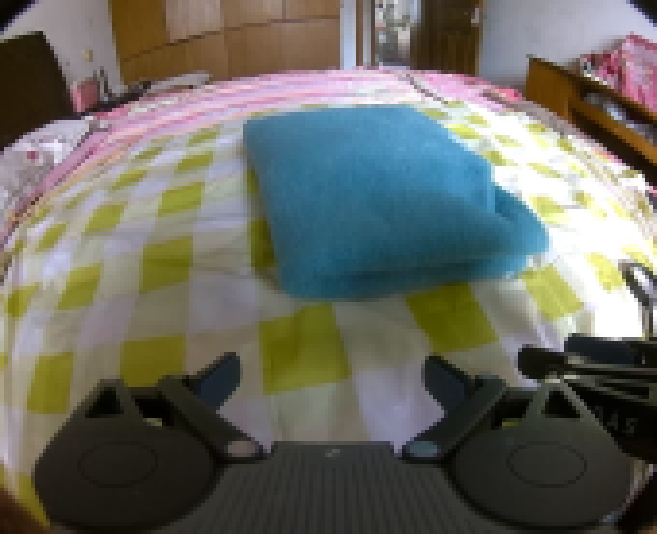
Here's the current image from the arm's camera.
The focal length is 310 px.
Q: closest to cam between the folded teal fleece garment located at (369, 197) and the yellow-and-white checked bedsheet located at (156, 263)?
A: folded teal fleece garment
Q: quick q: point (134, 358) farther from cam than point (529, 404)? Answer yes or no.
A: Yes.
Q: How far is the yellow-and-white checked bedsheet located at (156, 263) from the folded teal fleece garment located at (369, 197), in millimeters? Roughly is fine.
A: 197
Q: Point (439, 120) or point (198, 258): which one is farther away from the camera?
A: point (439, 120)
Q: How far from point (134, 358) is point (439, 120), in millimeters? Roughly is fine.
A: 579
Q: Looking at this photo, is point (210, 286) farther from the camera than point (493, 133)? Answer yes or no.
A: No.
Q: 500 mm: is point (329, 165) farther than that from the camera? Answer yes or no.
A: No.
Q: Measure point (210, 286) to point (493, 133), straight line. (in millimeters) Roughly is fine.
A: 567
